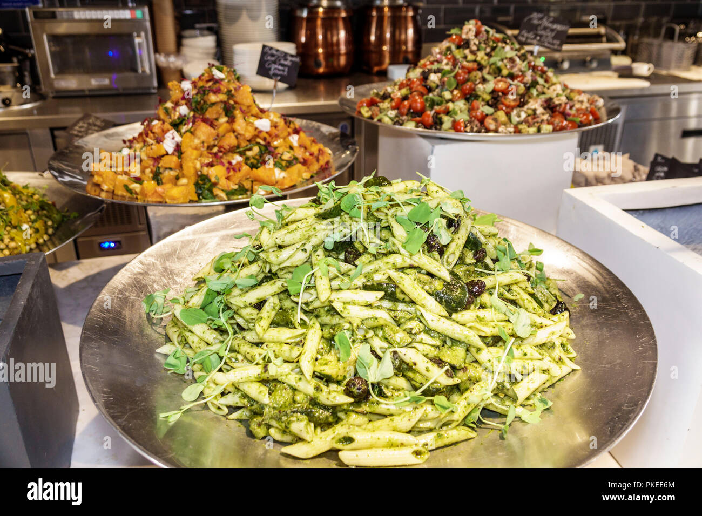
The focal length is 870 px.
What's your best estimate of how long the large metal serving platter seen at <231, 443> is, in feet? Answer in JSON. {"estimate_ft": 1.9}
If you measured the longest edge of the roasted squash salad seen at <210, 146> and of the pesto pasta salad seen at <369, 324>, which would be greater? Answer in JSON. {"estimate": "pesto pasta salad"}
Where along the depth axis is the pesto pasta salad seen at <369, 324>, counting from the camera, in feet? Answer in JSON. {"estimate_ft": 2.9}
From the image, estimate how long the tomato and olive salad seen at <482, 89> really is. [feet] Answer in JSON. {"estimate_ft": 1.3}
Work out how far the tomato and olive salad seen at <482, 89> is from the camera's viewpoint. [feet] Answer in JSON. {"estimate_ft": 4.7}
